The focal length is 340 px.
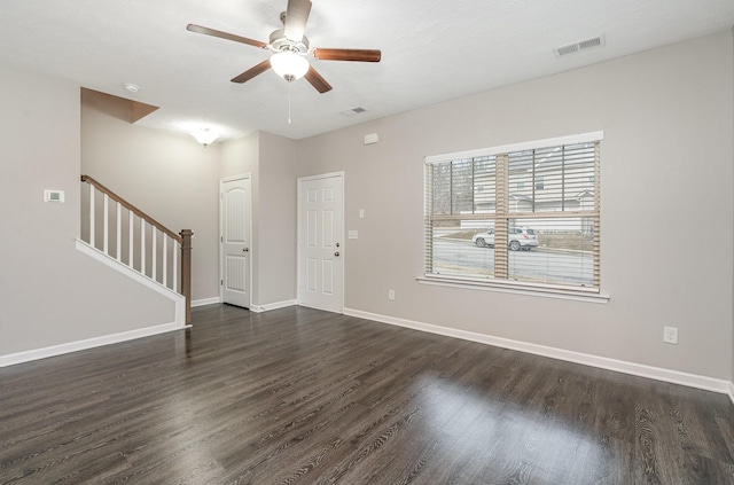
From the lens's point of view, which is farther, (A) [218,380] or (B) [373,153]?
(B) [373,153]

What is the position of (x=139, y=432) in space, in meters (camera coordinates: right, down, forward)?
(-1.40, 1.17, 2.09)

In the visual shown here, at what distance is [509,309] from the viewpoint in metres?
3.63

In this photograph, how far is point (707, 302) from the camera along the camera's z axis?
8.85ft

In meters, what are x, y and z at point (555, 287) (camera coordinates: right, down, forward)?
(1.86, 0.44, 3.35)

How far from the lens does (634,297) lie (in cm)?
298

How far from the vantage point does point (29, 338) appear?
3.27 metres

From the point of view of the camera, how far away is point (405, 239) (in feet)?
14.6

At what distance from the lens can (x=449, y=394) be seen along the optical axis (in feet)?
8.52

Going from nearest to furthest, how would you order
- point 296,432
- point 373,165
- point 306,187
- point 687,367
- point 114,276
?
point 296,432 < point 687,367 < point 114,276 < point 373,165 < point 306,187

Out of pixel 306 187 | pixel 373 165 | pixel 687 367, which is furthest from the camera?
pixel 306 187

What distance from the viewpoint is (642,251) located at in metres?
2.95

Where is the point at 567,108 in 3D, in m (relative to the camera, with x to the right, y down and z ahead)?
(1.94, -1.30, 3.29)

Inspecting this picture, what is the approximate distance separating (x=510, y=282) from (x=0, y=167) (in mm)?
5053

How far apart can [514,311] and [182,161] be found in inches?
209

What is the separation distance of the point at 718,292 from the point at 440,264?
7.91ft

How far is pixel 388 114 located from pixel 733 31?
124 inches

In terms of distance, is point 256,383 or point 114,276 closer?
point 256,383

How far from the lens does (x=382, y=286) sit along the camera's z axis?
4703 mm

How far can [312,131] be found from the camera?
5254mm

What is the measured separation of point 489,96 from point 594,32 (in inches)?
46.1

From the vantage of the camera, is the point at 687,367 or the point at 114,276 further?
the point at 114,276

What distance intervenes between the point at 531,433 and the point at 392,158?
3.43 metres
